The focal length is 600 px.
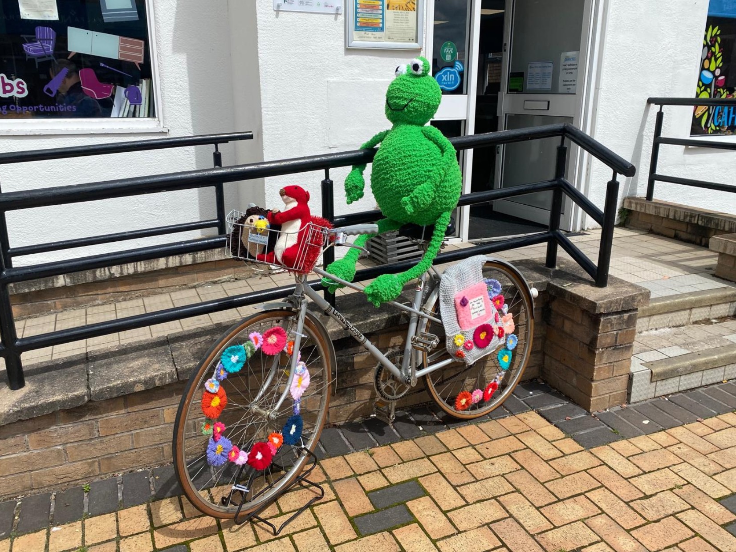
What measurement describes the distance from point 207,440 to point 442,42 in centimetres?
389

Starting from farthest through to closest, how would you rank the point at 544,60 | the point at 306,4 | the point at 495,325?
the point at 544,60, the point at 306,4, the point at 495,325

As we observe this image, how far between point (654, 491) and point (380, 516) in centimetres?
130

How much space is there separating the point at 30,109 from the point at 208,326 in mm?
2740

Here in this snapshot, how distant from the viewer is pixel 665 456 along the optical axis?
3097mm

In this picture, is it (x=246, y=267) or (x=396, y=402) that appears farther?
(x=246, y=267)

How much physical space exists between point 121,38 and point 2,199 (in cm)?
291

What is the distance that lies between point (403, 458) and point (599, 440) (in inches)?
42.5

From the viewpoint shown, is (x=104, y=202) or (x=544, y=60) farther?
(x=544, y=60)

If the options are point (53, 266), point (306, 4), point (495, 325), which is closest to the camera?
point (53, 266)

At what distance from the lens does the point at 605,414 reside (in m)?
3.47

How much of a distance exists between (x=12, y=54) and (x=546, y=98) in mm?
4729

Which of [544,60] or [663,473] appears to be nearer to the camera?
[663,473]

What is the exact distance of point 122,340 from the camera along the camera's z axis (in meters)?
3.62

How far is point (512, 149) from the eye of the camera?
661 cm

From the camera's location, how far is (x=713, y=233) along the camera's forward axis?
550 centimetres

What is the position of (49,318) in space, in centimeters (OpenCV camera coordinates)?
(-221, 30, 419)

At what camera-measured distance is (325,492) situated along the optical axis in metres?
2.76

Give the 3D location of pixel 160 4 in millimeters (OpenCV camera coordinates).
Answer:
(-1577, -2065, 4584)

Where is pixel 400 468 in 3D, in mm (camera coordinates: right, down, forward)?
(158, 934, 2933)

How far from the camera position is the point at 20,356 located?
2645 mm

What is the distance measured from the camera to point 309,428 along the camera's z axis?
3.03m

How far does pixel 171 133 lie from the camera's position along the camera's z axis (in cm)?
486
